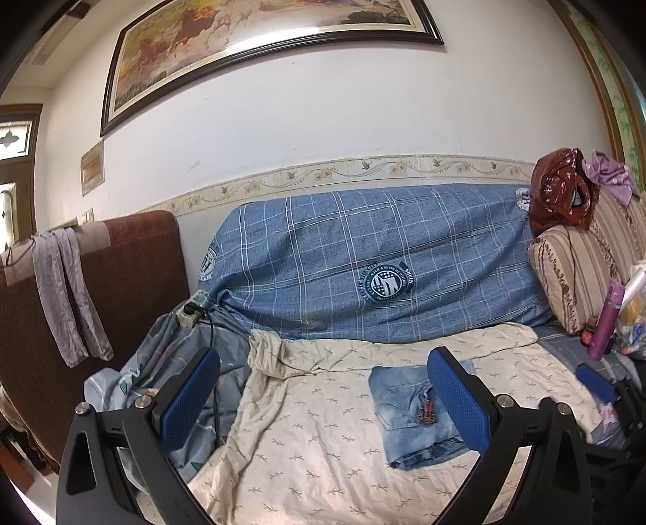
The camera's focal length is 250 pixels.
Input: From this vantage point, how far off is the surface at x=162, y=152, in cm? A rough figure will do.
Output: about 92 cm
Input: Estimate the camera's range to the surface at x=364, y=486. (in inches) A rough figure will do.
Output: about 11 in
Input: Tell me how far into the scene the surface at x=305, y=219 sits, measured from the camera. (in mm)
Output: about 717 mm
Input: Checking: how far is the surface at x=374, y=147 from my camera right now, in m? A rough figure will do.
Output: about 0.86 m
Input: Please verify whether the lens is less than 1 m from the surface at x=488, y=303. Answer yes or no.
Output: yes
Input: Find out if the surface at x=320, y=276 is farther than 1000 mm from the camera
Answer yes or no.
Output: no
